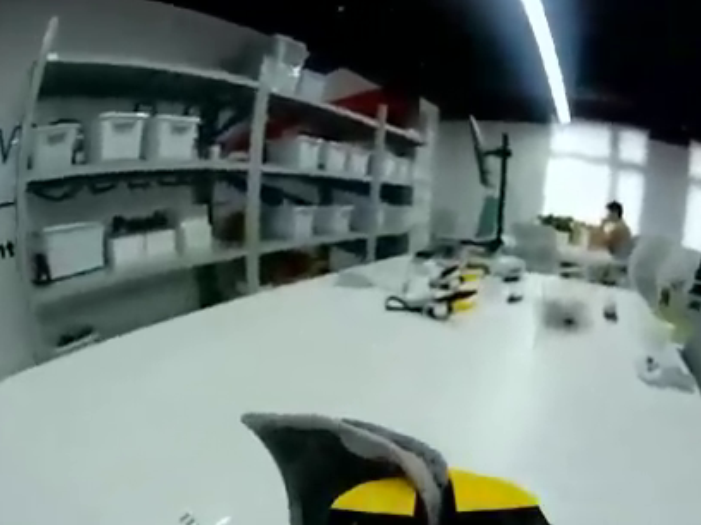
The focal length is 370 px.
the spot at pixel column 457, row 256 depth estimate - 1.61 metres
the spot at pixel column 368, row 103 distance to camera - 4.22 metres
lens-to-spot at pixel column 585, row 205 distance - 4.78 metres
depth to the spot at pixel column 595, row 433 - 0.39 metres
camera depth of the spot at pixel column 380, row 217 - 3.77 metres
true distance the spot at pixel column 560, row 98 to the spot at pixel column 595, row 433 - 4.56 metres
range to the spot at pixel column 560, row 98 - 3.65 metres
lens-to-spot at pixel column 694, row 259 distance - 3.71 metres
